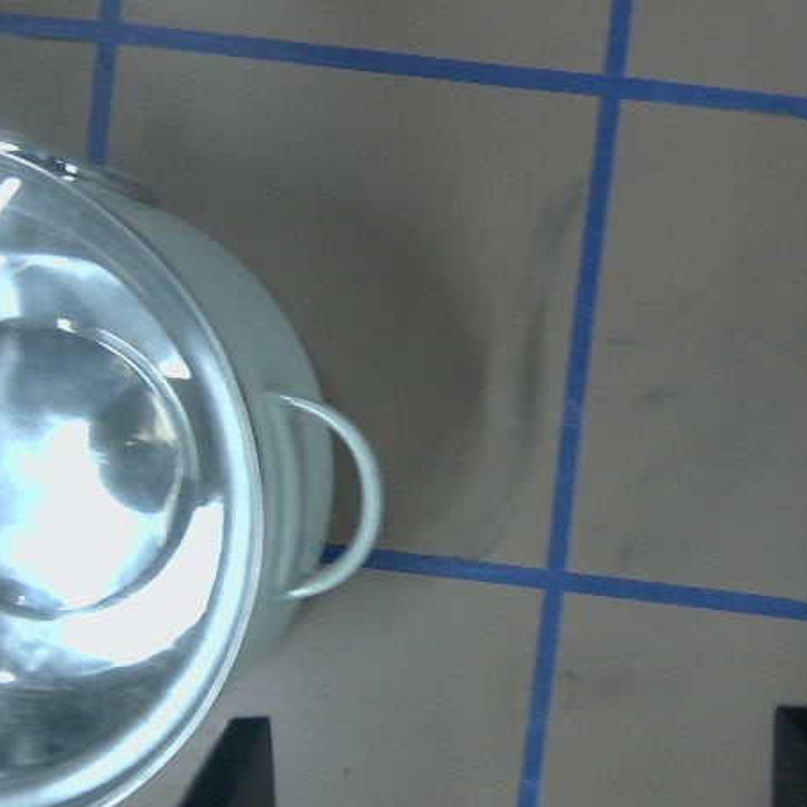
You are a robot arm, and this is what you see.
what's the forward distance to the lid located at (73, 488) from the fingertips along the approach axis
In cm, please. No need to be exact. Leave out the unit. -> 20
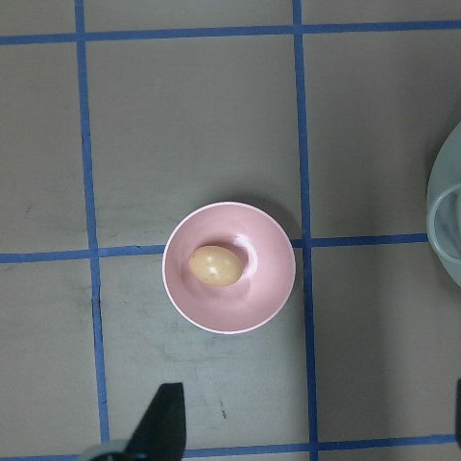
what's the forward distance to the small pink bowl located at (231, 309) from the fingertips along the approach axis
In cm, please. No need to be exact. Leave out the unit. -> 32
